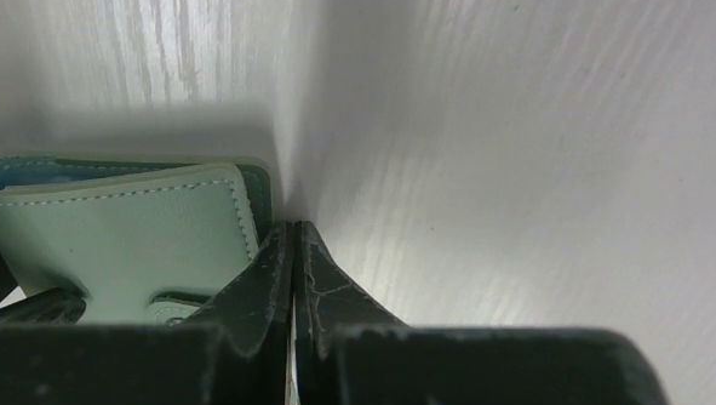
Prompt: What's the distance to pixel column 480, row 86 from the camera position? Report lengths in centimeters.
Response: The z-distance from the camera to pixel column 480, row 86 is 12.4 cm.

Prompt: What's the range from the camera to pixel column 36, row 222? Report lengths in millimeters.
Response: The z-distance from the camera to pixel column 36, row 222 is 125 mm.

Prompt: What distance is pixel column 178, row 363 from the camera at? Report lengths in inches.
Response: In this image, the depth of pixel column 178, row 363 is roughly 1.3 in.

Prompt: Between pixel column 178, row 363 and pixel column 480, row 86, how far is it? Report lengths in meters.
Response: The real-world distance between pixel column 480, row 86 and pixel column 178, row 363 is approximately 0.107 m.

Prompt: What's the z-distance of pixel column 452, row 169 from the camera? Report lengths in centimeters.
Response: Pixel column 452, row 169 has a depth from the camera of 13.9 cm.

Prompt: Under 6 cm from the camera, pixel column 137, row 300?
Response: no

